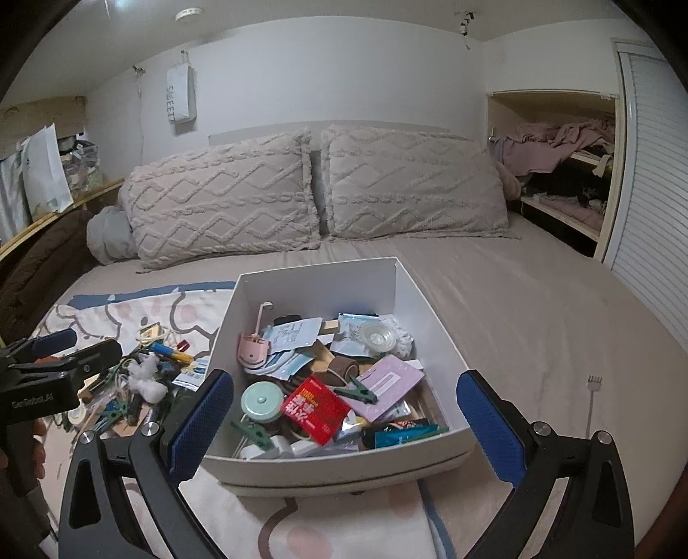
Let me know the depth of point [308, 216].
79.9 centimetres
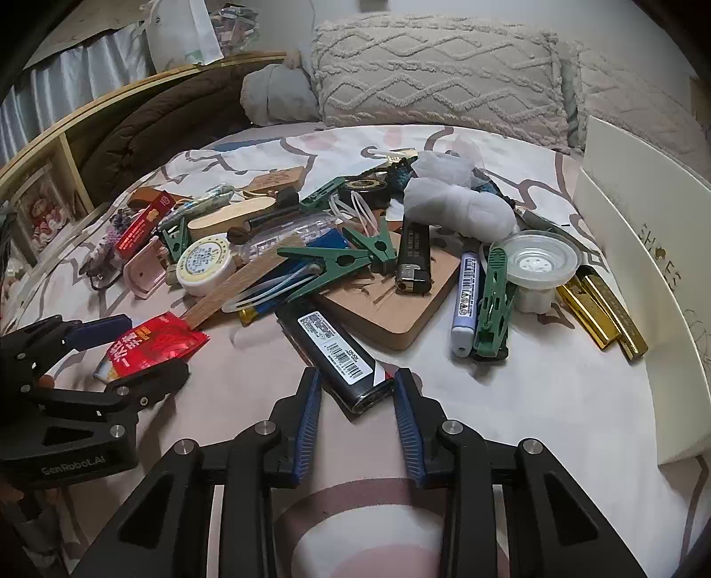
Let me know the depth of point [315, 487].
9.2 centimetres
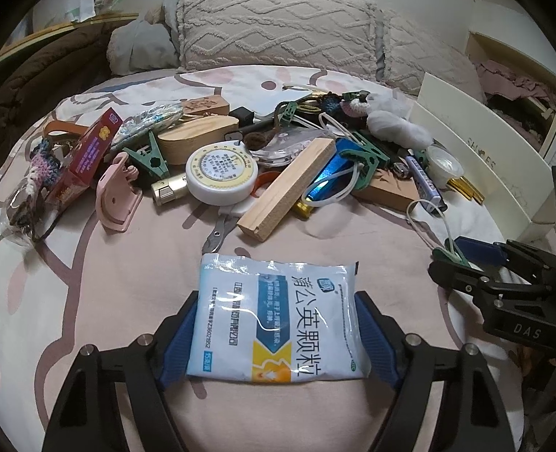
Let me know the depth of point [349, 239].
14.3 centimetres
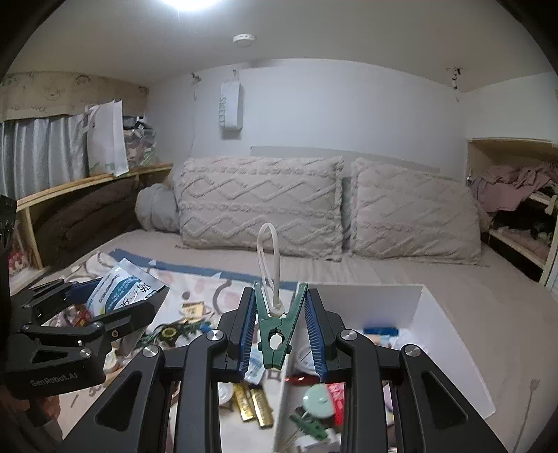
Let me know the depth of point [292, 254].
79.9 centimetres
